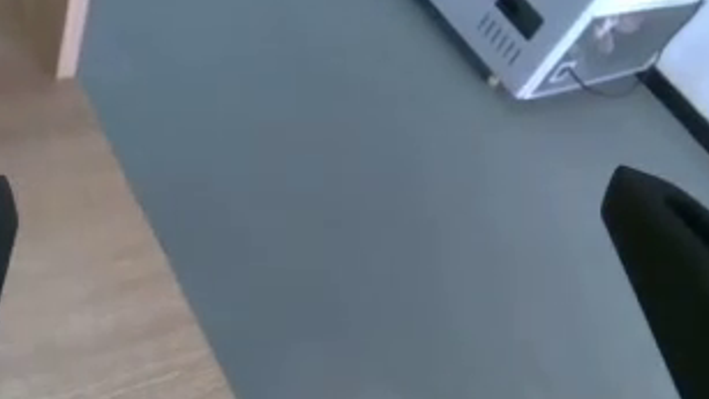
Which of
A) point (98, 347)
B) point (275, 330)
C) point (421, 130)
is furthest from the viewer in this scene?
point (421, 130)

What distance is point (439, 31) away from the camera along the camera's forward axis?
2017mm

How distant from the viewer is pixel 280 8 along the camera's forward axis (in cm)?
182.0

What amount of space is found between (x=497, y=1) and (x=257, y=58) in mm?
614

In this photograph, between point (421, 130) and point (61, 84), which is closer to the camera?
point (61, 84)

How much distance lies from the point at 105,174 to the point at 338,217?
1043 mm

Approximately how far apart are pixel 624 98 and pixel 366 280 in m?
1.095

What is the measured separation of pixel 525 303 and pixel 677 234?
59.40 inches

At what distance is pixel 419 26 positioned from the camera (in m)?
1.995

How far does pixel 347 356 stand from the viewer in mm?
1328

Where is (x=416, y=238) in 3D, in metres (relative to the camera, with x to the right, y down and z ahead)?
(0.117, 0.082, 1.558)

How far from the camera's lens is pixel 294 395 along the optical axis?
1239 mm

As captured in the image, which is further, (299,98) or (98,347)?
(299,98)

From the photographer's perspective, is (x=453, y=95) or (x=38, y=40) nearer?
(x=38, y=40)

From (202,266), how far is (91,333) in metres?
0.915

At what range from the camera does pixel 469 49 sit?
2.029m

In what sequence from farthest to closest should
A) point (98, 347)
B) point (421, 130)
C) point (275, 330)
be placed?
point (421, 130) > point (275, 330) > point (98, 347)

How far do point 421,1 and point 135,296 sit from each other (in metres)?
1.756

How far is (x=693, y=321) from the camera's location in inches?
4.10

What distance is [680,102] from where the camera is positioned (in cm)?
226.2

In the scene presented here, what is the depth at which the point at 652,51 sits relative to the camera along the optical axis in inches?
84.34

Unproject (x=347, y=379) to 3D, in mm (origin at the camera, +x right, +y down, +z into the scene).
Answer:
(-17, 313, 1300)

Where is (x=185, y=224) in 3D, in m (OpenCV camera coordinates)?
(-0.314, 0.047, 1.354)
